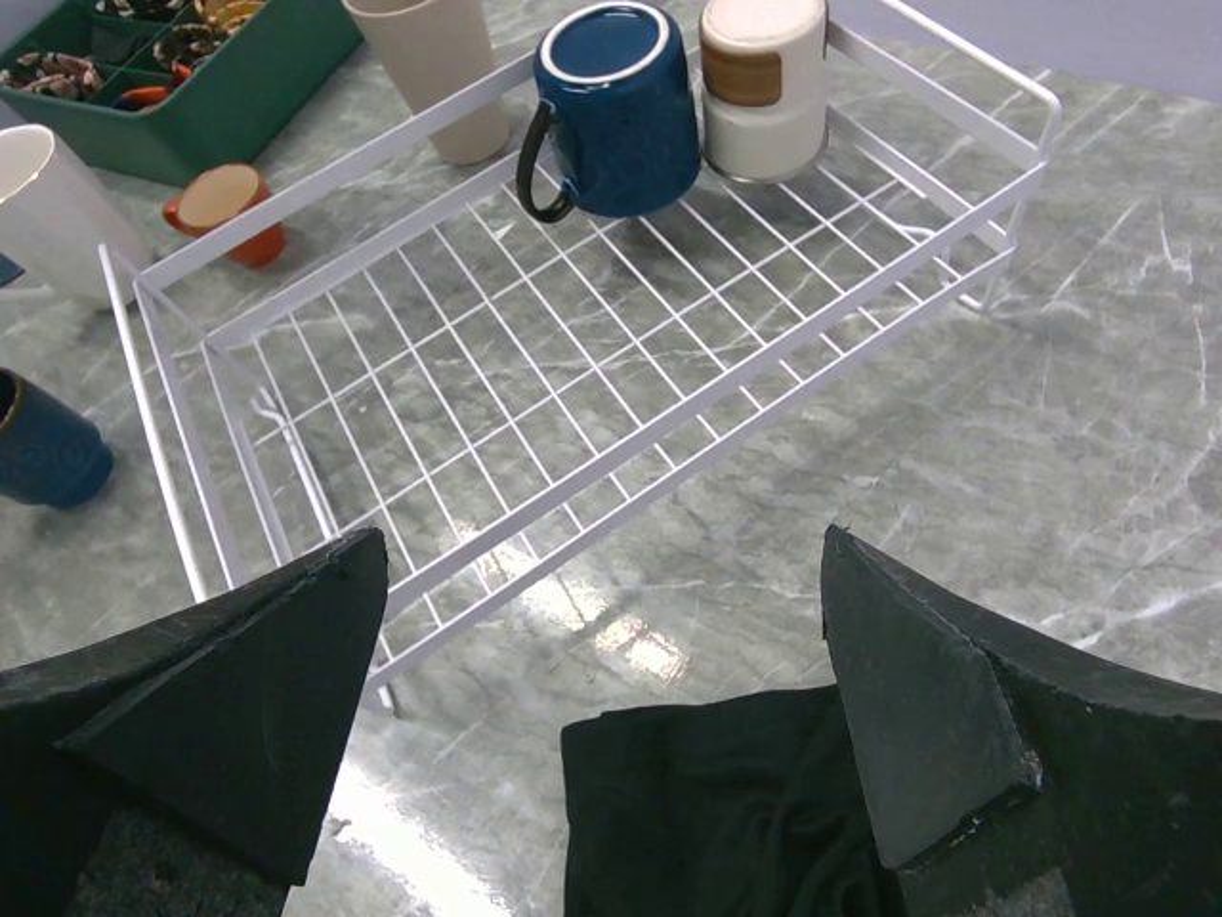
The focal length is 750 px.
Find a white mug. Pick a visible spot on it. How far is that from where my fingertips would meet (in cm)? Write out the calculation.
Where the fingertips would meet: pixel (599, 548), depth ≈ 14.9 cm
White mug: pixel (760, 46), depth ≈ 37.8 cm
Forward = object depth - fingertip depth = 37.8 - 14.9 = 22.9 cm
Right of the fingertips ≈ 7.4 cm
Down from the fingertips ≈ -22.6 cm
Distance = √(forward² + right² + down²) = √(22.9² + 7.4² + (-22.6)²) = 33.0 cm
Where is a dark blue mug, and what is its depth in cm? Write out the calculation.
Position in the image: (617, 113)
Edges: (536, 115), (692, 103)
Size in pixels = √((692 - 536)² + (115 - 103)²) = 156 px
Real size ≈ 8.7 cm
Distance = focal length · real size / size in pixels = 750 · 8.7 / 156 = 41.8 cm
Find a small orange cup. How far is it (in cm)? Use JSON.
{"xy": [222, 191], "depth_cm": 52.7}
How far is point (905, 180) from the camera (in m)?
0.47
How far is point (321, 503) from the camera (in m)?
0.45
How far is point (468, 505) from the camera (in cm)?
42.8
